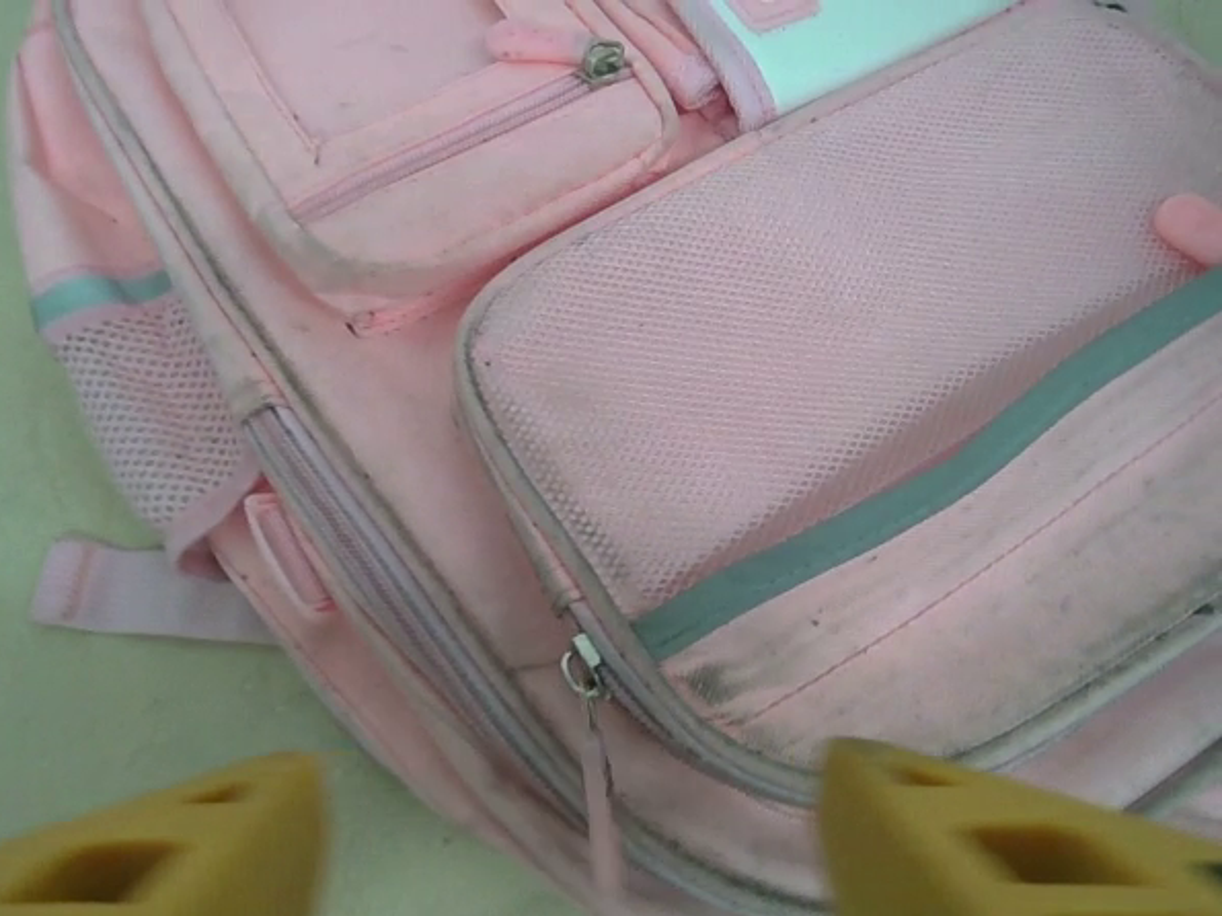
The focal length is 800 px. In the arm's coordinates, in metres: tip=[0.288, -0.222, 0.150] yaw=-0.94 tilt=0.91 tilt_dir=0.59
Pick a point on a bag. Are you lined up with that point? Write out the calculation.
Bag: at (832, 350)
Where the gripper would land if lowered vertically: (542, 825)
Error right in the picture ≈ 0.067 m
Error up in the picture ≈ 0.104 m
Picture right, in the arm's axes = (cos(yaw), sin(yaw)) = (cos(-0.94), sin(-0.94)) = (0.590, -0.808)
Picture up, in the arm's axes = (-sin(yaw), cos(yaw)) = (0.808, 0.590)
Move = error right × picture right + error up × picture up = 0.067 × (0.590, -0.808) + 0.104 × (0.808, 0.590) = (0.124, 0.007) m
New position = tip + move = (0.288, -0.222) + (0.124, 0.007) = (0.412, -0.215) m
Length of the move = √(0.124² + 0.007²) = 0.124 m
Lined up (within 0.02 m)? 0.124 ≥ 0.02, so no
